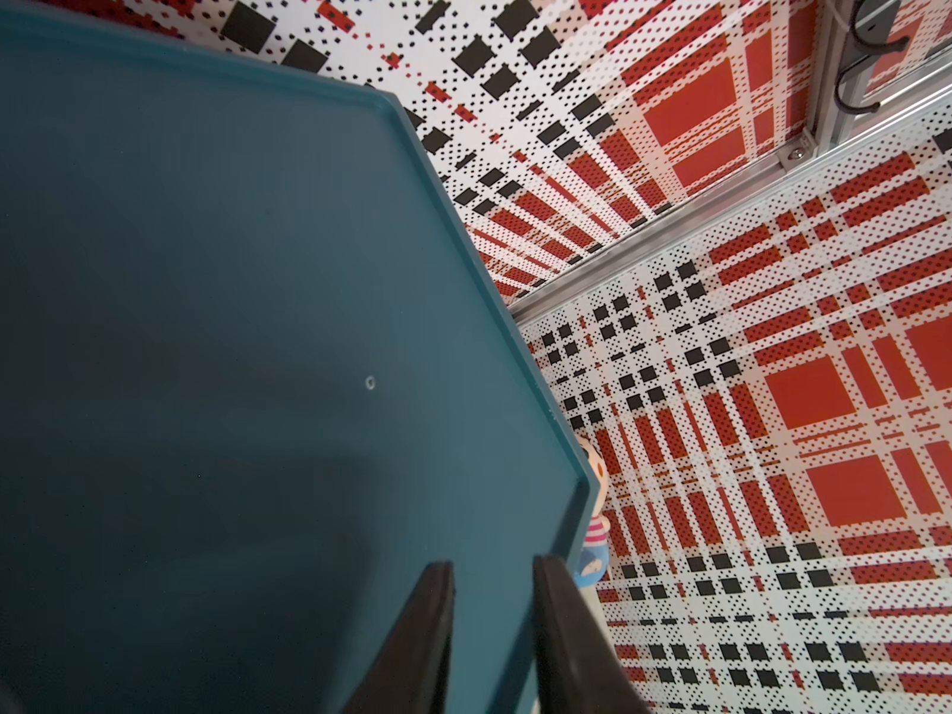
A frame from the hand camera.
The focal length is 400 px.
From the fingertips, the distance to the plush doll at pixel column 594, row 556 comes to 44.3 cm.
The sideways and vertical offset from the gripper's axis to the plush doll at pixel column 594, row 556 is 12.9 cm right and 33.3 cm down.
